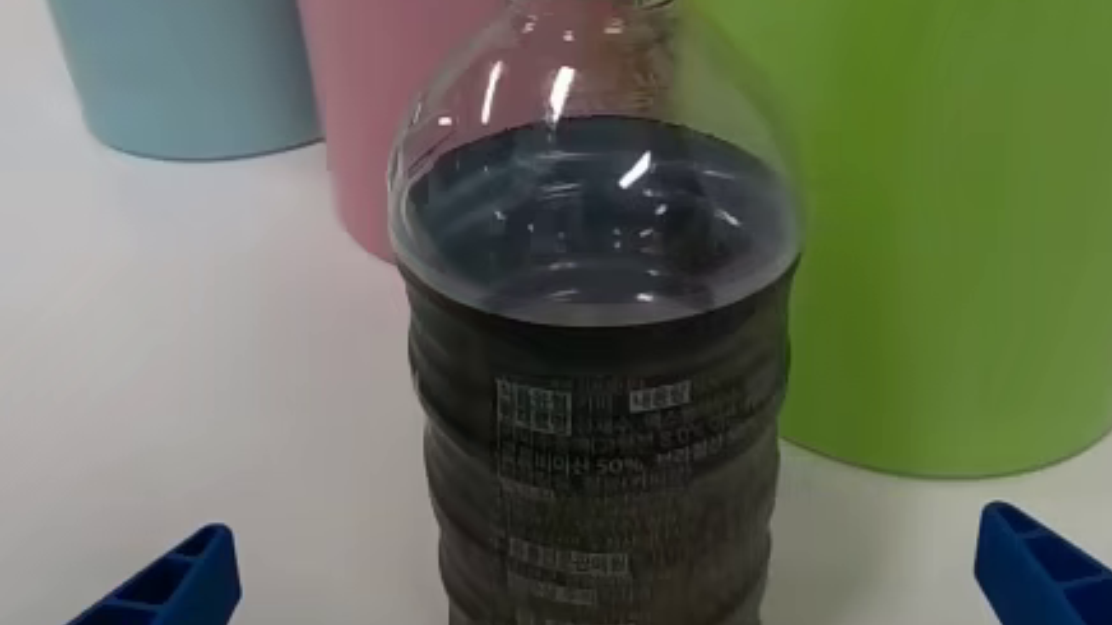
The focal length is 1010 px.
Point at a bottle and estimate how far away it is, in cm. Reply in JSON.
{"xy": [598, 261], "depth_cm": 14.1}
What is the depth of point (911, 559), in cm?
25.7
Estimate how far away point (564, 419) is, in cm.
15.1
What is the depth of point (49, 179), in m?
0.435
